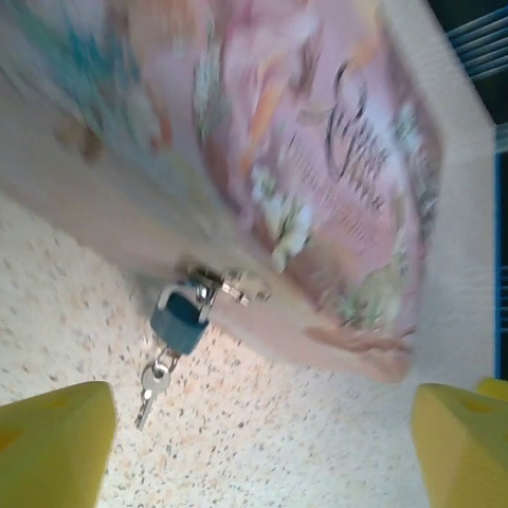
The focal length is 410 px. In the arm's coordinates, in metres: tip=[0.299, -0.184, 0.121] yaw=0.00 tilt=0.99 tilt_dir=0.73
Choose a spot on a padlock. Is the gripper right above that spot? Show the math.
Padlock: at (180, 321)
Going straight down, the gripper lands at: (55, 358)
Gap right in the image ≈ 0.037 m
Gap up in the image ≈ 0.015 m
Image right, in the arm's axes = (cos(yaw), sin(yaw)) = (cos(0.00), sin(0.00)) = (1.000, 0.000)
Image up, in the arm's axes = (-sin(yaw), cos(yaw)) = (0.000, 1.000)
Move = gap right × image right + gap up × image up = 0.037 × (1.000, 0.000) + 0.015 × (0.000, 1.000) = (0.037, 0.015) m
Goal = tip + move = (0.299, -0.184) + (0.037, 0.015) = (0.336, -0.169) m
Distance to move = √(0.037² + 0.015²) = 0.040 m
Lined up (within 0.02 m)? 0.040 ≥ 0.02, so no
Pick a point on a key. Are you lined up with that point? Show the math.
Key: at (149, 391)
Going straight down, the gripper lands at: (55, 358)
Gap right in the image ≈ 0.046 m
Gap up in the image ≈ -0.020 m
Image right, in the arm's axes = (cos(yaw), sin(yaw)) = (cos(0.00), sin(0.00)) = (1.000, 0.000)
Image up, in the arm's axes = (-sin(yaw), cos(yaw)) = (0.000, 1.000)
Move = gap right × image right + gap up × image up = 0.046 × (1.000, 0.000) + (-0.020) × (0.000, 1.000) = (0.046, -0.020) m
Goal = tip + move = (0.299, -0.184) + (0.046, -0.020) = (0.345, -0.204) m
Distance to move = √(0.046² + (-0.020)²) = 0.050 m
Lined up (within 0.02 m)? 0.050 ≥ 0.02, so no
